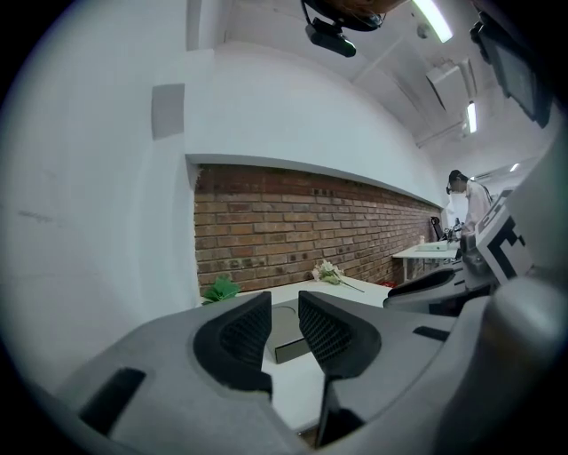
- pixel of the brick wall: (292,222)
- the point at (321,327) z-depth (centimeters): 7.5
